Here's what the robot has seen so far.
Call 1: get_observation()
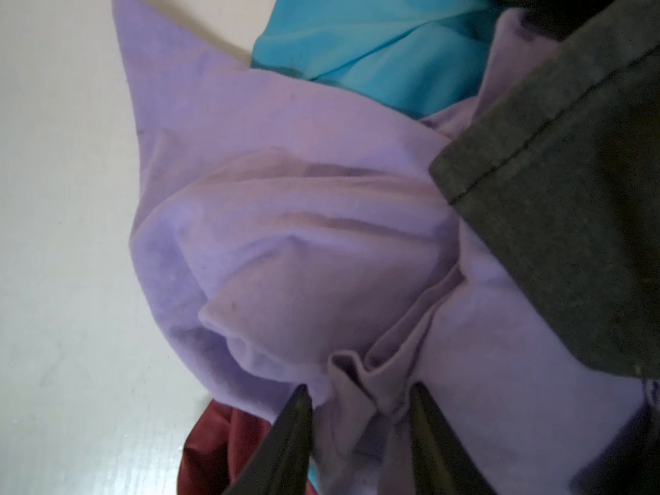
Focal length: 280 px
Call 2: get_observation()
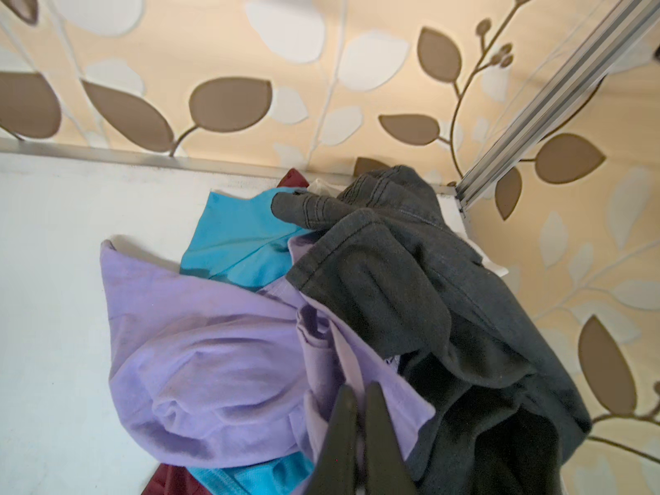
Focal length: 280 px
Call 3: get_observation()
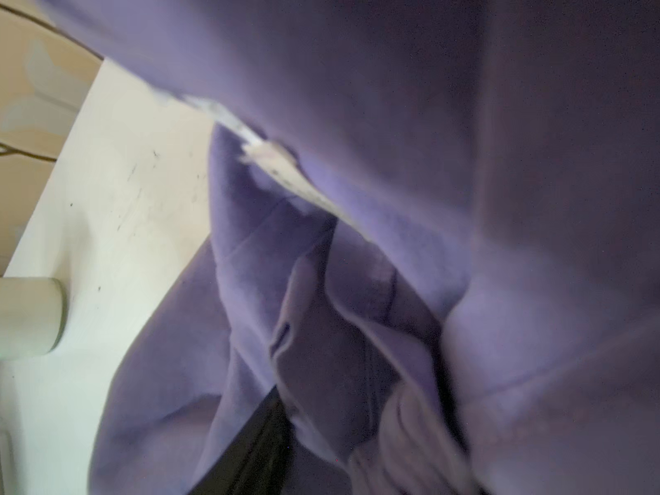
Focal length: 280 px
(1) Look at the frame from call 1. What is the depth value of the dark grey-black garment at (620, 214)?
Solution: 2.5 inches
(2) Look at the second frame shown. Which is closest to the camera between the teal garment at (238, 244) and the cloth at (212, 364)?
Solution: the cloth
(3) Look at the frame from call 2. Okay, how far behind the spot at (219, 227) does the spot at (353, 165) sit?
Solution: 4.3 inches
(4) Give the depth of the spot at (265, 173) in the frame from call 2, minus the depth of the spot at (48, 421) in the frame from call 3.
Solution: 7.0 inches
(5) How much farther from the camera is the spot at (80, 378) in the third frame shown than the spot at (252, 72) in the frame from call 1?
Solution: 4.2 inches
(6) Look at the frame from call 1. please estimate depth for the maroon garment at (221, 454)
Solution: 5.7 inches
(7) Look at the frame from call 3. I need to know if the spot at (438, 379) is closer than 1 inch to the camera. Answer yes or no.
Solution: no
